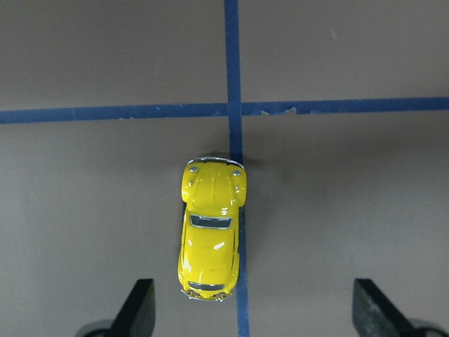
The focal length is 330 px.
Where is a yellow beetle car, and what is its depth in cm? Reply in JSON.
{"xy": [211, 235], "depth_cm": 22.4}
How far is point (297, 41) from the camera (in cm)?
23.4
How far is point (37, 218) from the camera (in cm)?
26.0
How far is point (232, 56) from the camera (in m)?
0.24
